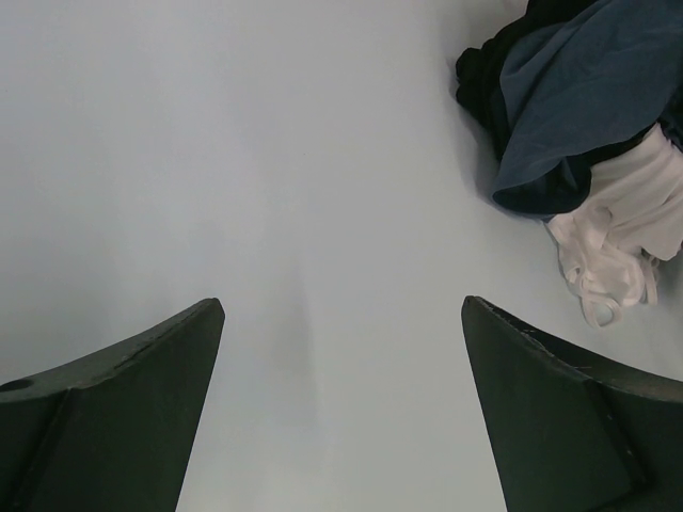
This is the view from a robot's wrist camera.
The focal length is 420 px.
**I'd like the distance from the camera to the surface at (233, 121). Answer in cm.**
27.6 centimetres.

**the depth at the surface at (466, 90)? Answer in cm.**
It's roughly 39.1 centimetres from the lens.

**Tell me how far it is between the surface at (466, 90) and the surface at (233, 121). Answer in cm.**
Estimated: 23.1 centimetres.

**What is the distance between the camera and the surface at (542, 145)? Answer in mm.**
Roughly 343 millimetres.

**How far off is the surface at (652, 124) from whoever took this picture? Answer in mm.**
329 millimetres, roughly.

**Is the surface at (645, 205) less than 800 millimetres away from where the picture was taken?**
yes

